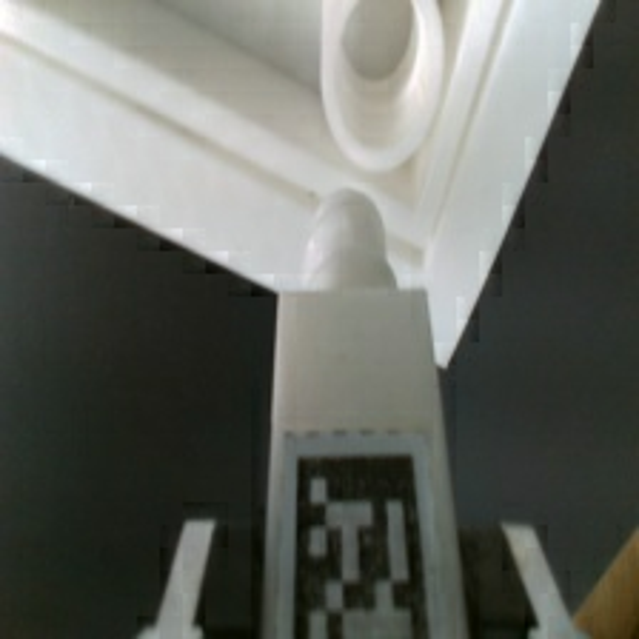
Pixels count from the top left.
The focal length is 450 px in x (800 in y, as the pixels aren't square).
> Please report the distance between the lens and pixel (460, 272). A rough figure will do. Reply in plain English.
15 cm.
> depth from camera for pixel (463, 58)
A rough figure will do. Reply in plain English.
It's about 12 cm away.
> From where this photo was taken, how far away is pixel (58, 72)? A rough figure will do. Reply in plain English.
The depth is 12 cm.
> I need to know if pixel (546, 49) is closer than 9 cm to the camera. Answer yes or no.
no
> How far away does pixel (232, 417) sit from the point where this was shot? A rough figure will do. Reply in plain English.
About 21 cm.
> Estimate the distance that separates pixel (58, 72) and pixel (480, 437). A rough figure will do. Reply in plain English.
roughly 18 cm
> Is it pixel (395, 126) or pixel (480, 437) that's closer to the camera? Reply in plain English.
It looks like pixel (395, 126) is nearer.
